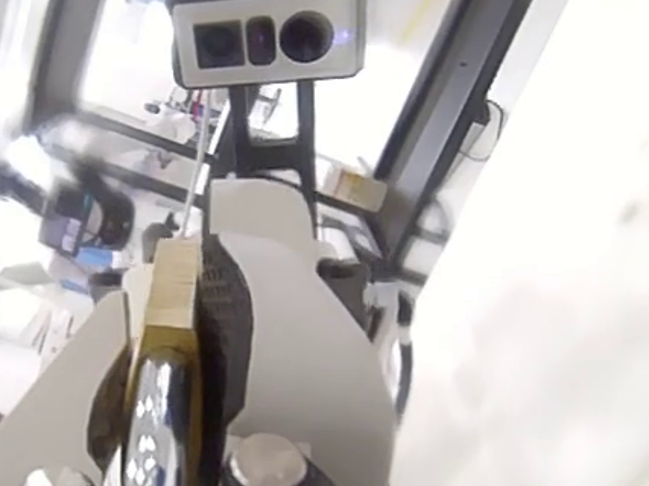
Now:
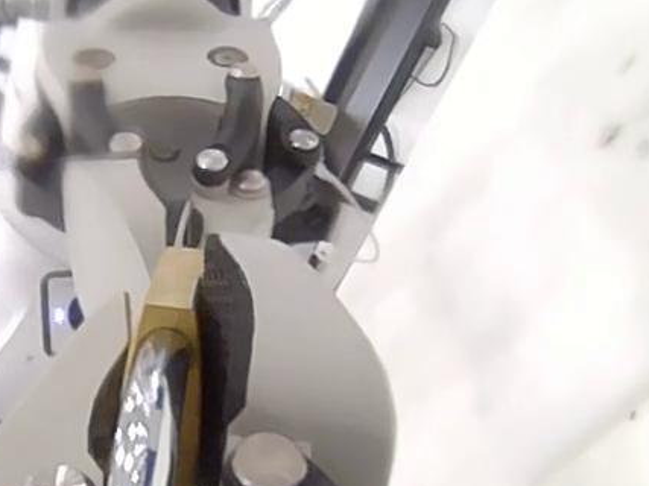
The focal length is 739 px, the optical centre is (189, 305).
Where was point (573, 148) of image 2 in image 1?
[600, 222]
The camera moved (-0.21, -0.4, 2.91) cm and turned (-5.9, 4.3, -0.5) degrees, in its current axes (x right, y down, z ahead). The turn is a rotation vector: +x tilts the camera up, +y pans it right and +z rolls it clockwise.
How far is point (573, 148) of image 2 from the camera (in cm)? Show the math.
In image 1: (600, 222)
Lens distortion: too large to triangulate
Depth by eye: about 33.5 cm
